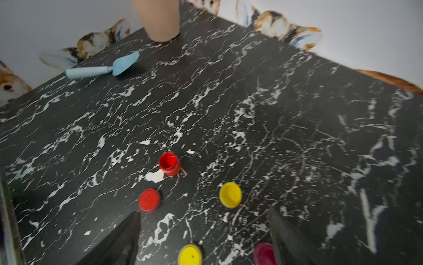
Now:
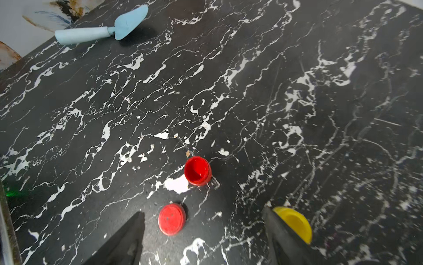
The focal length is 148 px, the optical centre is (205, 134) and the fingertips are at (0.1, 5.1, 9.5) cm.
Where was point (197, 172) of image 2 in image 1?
[168, 163]
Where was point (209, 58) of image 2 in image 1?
[183, 87]
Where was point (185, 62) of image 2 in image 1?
[165, 90]
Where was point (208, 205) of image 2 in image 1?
[178, 189]
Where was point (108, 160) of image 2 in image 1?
[102, 162]
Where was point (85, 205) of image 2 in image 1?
[80, 197]
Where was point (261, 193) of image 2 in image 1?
[216, 178]
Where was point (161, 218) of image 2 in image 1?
[141, 199]
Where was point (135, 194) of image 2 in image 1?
[122, 186]
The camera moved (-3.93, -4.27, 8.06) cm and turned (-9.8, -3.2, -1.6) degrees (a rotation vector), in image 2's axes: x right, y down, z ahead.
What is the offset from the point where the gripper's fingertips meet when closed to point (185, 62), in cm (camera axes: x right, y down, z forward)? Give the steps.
Same point in image 1: (165, 90)
Lens distortion: small
Without the rotation = (165, 90) rotated by (9.8, 3.2, 1.6) degrees = (173, 60)
Disparity in x = 173 - 185 = -12 px
Pixels from centre = 173 - 205 = -32 px
Depth = (focal length · move right - pixels from centre · move ahead) / disparity = (148 · (-3.93) - (-32) · 8.06) / (-12) = (-581.64 - (-257.92)) / (-12) = -323.72 / (-12) = 27.0 cm
Right of the camera ≈ -3.7 cm
Down from the camera ≈ -12.2 cm
From the fingertips = (right, down, depth) - fingertips = (-3.7, -12.2, 27.0) - (0.1, 5.1, 9.5) = (-3.8, -17.3, 17.5) cm
Between the fingers? no
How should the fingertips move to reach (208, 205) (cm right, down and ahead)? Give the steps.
Same point in image 1: (178, 189)
Lens distortion: small
Without the rotation = (178, 189) rotated by (9.8, 3.2, 1.6) degrees = (186, 161)
Disparity in y = 161 - 205 = -44 px
Pixels from centre = 161 - 134 = 27 px
Depth = (focal length · move down - pixels from centre · move ahead) / disparity = (148 · (-4.27) - 27 · 8.06) / (-44) = (-631.96 - 217.62) / (-44) = -849.58 / (-44) = 19.3 cm
Right of the camera ≈ 0.4 cm
Down from the camera ≈ 8.7 cm
From the fingertips = (right, down, depth) - fingertips = (0.4, 8.7, 19.3) - (0.1, 5.1, 9.5) = (0.3, 3.6, 9.8) cm
Between the fingers? no
